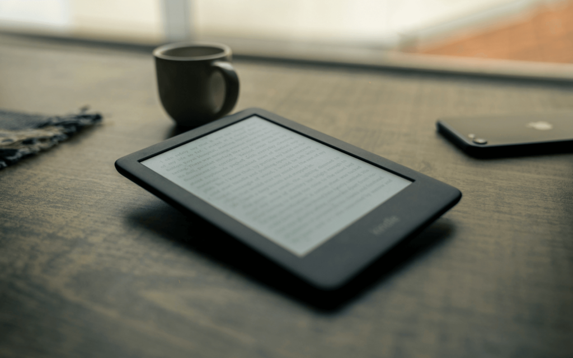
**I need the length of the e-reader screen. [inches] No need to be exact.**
6 inches

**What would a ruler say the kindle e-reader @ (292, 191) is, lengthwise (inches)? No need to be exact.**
7 inches

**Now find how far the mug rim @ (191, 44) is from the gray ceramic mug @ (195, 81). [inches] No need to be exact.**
2 inches

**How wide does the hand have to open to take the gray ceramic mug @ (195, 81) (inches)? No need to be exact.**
3 inches

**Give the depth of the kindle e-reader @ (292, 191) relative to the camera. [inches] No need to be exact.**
10 inches

